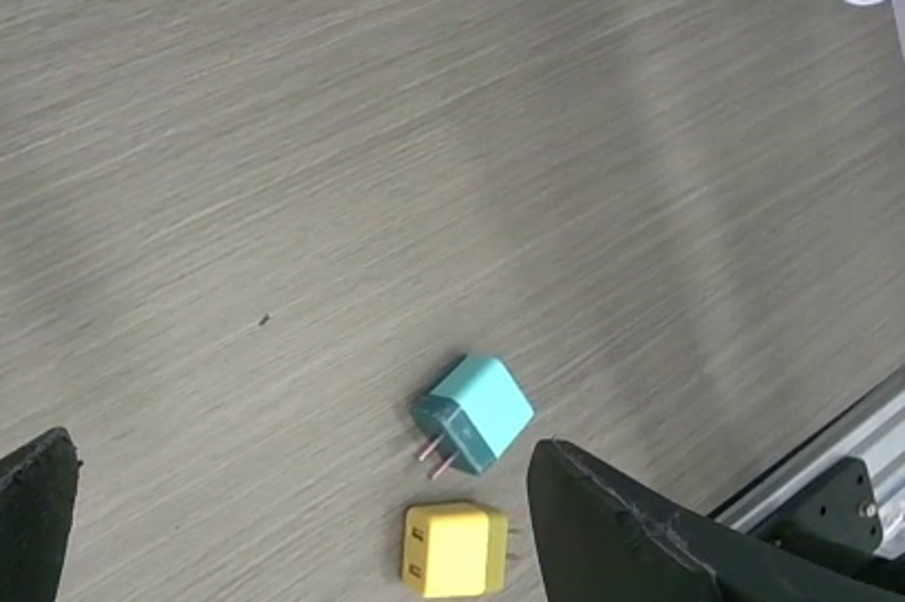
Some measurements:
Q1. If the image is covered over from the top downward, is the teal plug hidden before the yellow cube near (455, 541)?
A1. Yes.

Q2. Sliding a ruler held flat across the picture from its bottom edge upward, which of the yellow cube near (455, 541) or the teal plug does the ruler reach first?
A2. The yellow cube.

